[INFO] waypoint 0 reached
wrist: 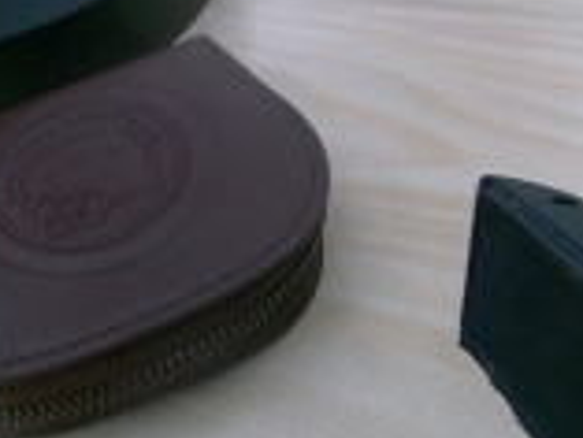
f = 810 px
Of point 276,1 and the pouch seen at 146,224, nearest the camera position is the pouch seen at 146,224.
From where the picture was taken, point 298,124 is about 188 millimeters away.
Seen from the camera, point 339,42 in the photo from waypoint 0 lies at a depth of 247 millimeters.
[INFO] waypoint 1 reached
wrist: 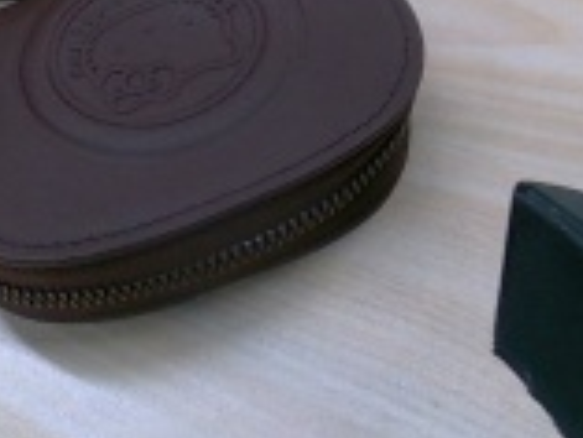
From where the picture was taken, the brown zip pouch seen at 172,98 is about 162 millimeters away.
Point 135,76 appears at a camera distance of 166 millimeters.
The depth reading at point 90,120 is 160 millimeters.
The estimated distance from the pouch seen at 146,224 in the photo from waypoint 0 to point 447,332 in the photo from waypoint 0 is 68 millimeters.
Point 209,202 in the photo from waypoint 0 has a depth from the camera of 174 millimeters.
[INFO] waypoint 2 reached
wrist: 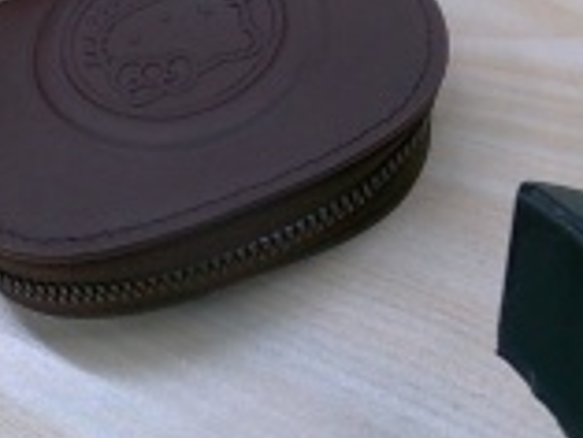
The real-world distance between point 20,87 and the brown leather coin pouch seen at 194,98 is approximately 39 millimeters.
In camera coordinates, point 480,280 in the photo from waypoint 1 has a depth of 164 millimeters.
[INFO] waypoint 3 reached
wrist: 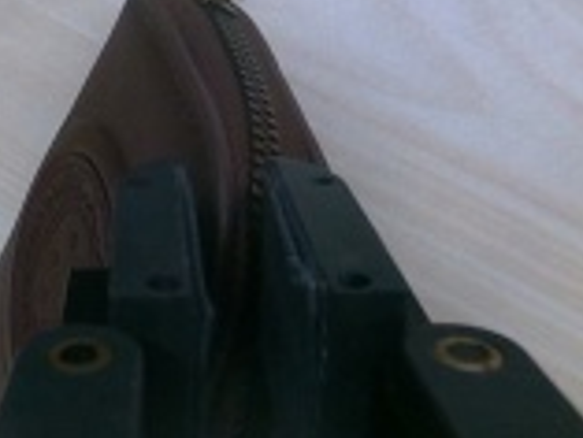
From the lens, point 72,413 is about 63 millimeters away.
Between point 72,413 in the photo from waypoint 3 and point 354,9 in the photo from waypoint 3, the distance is 169 millimeters.
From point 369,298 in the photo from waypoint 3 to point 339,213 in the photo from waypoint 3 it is 17 millimeters.
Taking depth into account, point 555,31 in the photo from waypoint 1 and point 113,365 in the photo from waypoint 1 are 126 millimeters apart.
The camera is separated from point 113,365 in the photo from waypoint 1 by 160 millimeters.
